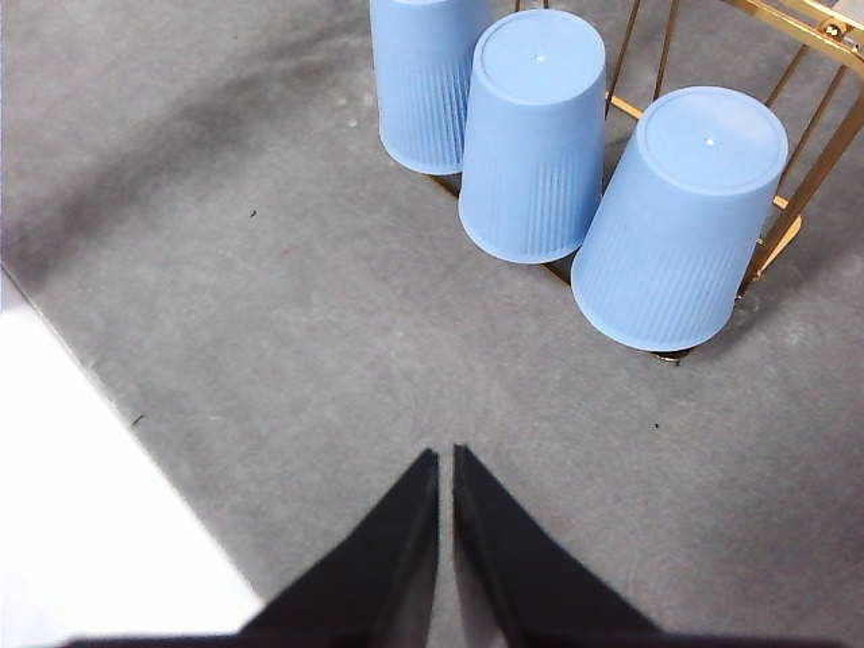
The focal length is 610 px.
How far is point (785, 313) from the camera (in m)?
0.351
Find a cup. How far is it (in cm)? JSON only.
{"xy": [662, 262], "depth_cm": 25.5}
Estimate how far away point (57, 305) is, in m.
0.428
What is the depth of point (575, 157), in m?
0.273
